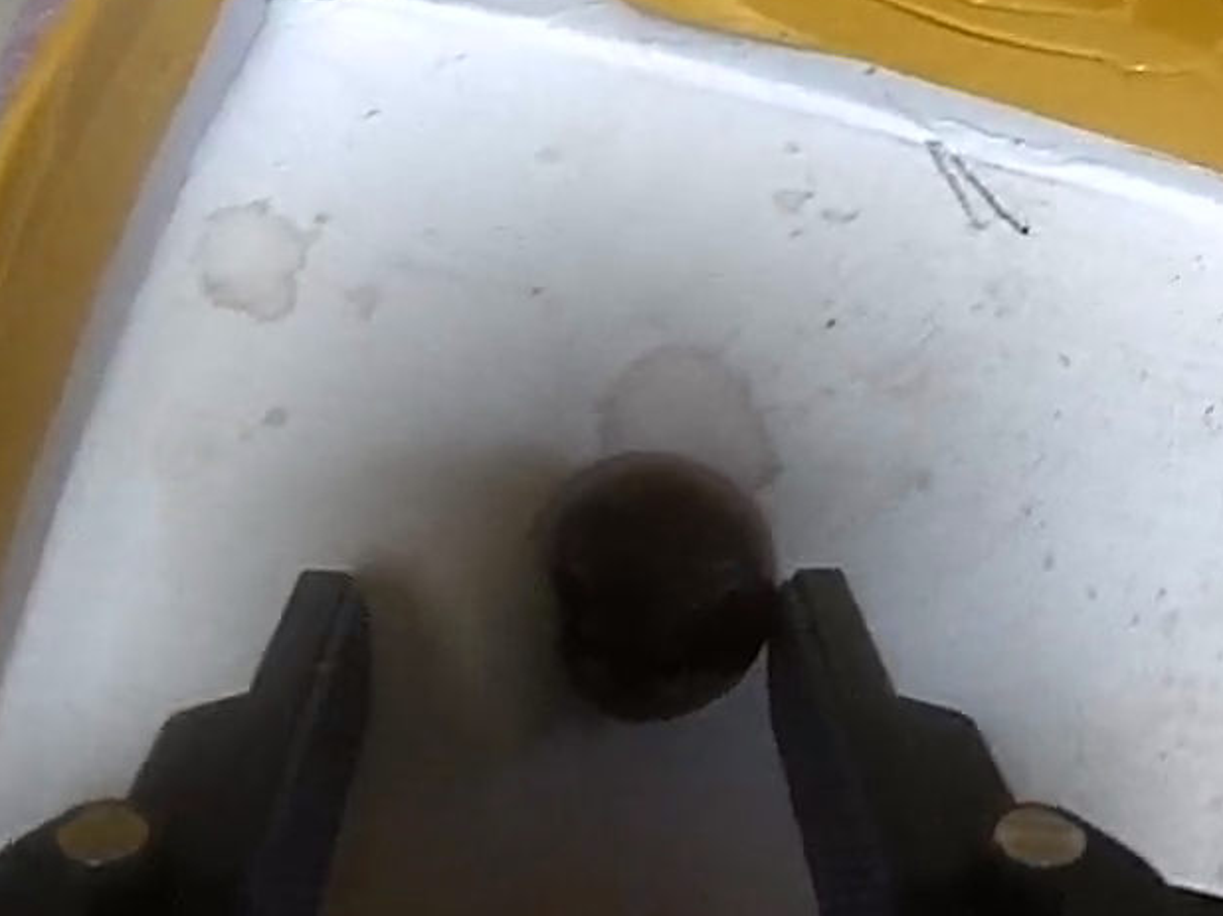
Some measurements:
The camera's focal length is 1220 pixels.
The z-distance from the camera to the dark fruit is 11.6 centimeters.
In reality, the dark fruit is 2.3 centimeters wide.
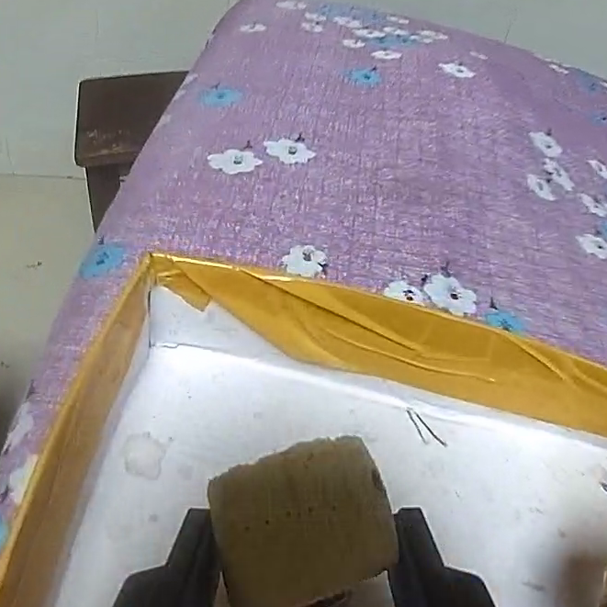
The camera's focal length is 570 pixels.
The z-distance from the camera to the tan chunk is 9.4 centimeters.
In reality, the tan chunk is 3.2 centimeters wide.
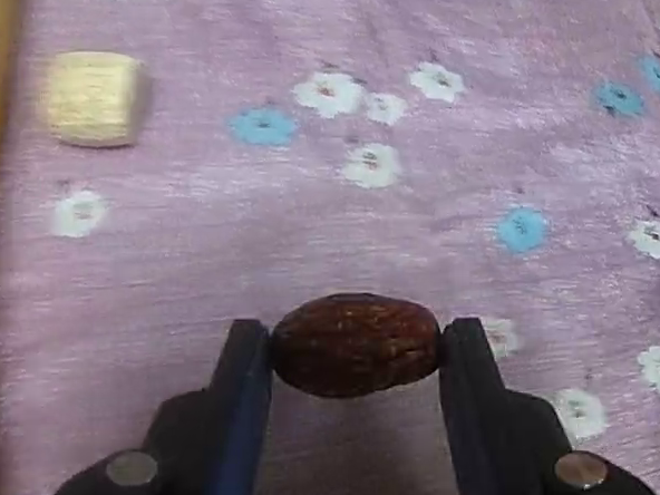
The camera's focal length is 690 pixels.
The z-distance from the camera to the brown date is 11.3 centimeters.
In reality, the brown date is 1.9 centimeters wide.
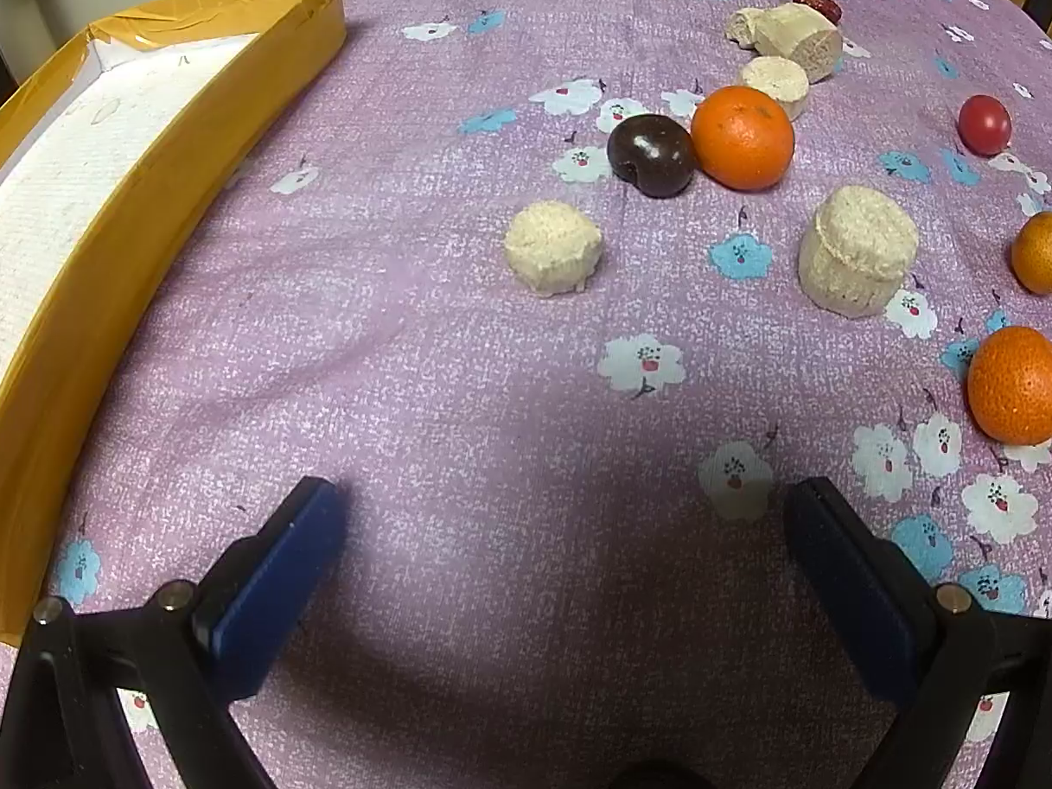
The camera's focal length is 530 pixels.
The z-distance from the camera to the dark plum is 15.0 centimeters.
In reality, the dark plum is 2.8 centimeters wide.
